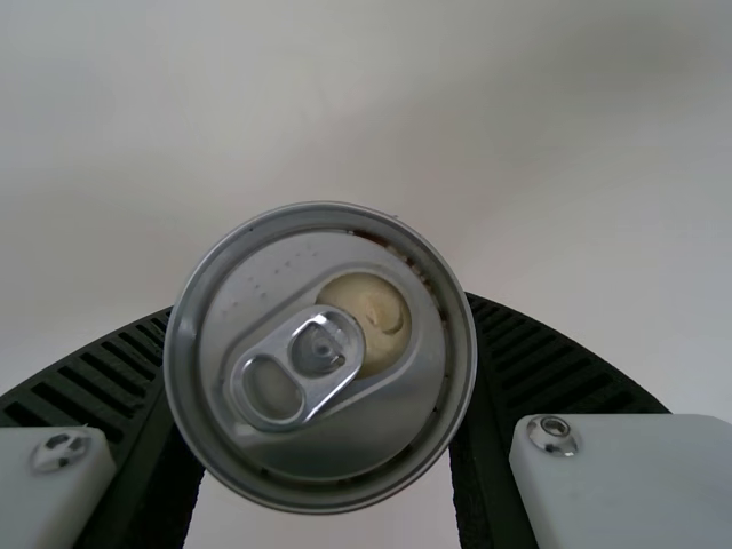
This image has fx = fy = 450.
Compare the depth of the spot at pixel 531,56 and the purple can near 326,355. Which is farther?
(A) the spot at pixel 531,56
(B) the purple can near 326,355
(A) the spot at pixel 531,56
